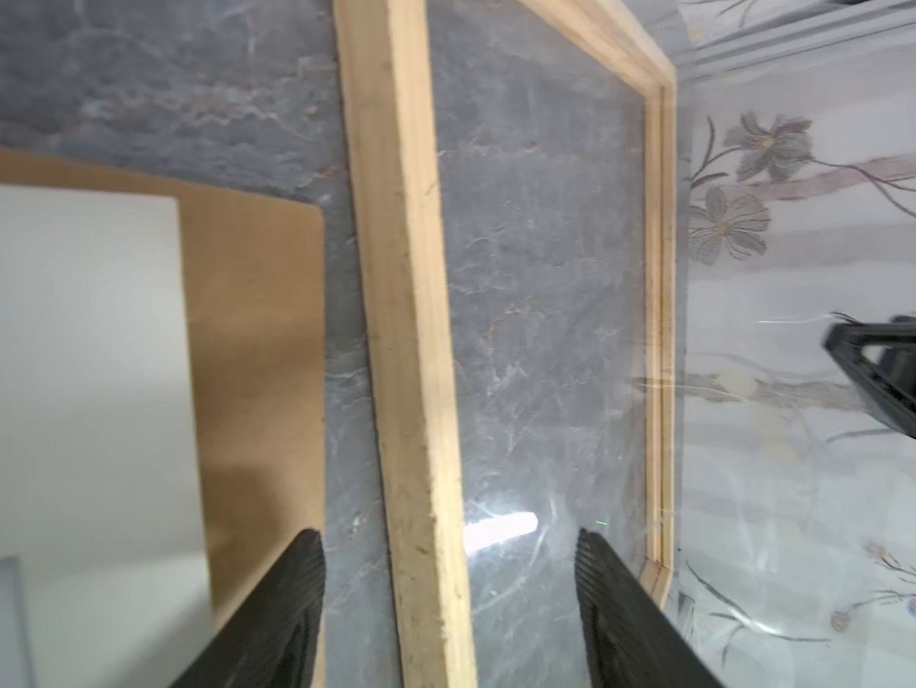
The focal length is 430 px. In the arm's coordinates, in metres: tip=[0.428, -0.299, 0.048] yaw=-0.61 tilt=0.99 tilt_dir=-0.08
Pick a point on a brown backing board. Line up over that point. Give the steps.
Brown backing board: at (250, 240)
Where the gripper would land: (336, 501)
Offset right in the image ~ -0.025 m
Offset up in the image ~ 0.065 m
Image right, in the arm's axes = (cos(yaw), sin(yaw)) = (cos(-0.61), sin(-0.61)) = (0.820, -0.573)
Image up, in the arm's axes = (-sin(yaw), cos(yaw)) = (0.573, 0.820)
Move = offset right * image right + offset up * image up = -0.025 * (0.820, -0.573) + 0.065 * (0.573, 0.820) = (0.017, 0.068) m
New position = tip + move = (0.428, -0.299) + (0.017, 0.068) = (0.445, -0.231) m
Distance to move = sqrt(0.017**2 + 0.068**2) = 0.070 m
Lined up before moving (within 0.02 m)? 0.070 >= 0.02, so no
